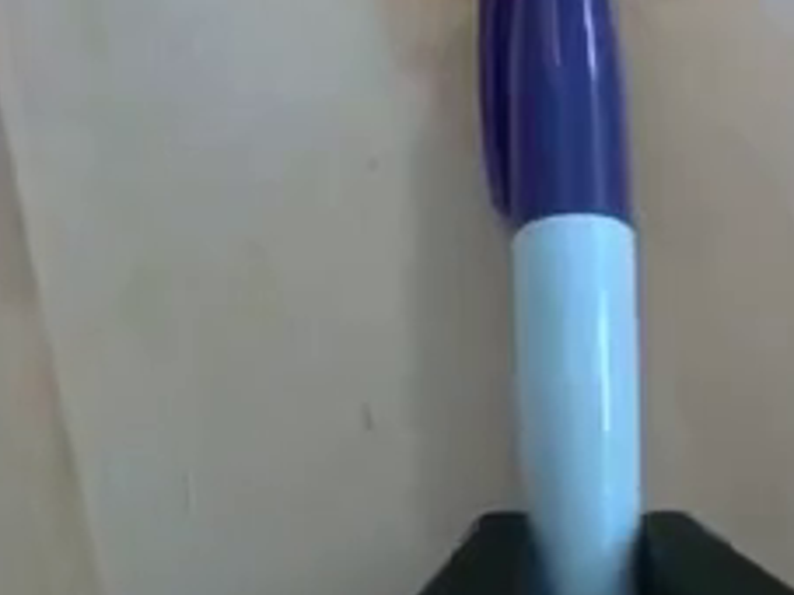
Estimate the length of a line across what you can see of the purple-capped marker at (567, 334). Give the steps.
Real size ≈ 1.0 cm
Edges: (519, 339), (634, 329)
Size in pixels = √((634 − 519)² + (339 − 329)²) = 115 px
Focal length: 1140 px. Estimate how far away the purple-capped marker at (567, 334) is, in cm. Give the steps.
Distance = focal length × real size ÷ size in pixels = 1140 × 1.0 ÷ 115 = 9.9 cm
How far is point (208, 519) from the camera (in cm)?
10.9
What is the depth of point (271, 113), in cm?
11.7
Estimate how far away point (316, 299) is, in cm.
11.3
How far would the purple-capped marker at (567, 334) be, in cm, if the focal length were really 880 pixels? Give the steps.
Distance = focal length × real size ÷ size in pixels = 880 × 1.0 ÷ 115 = 7.7 cm
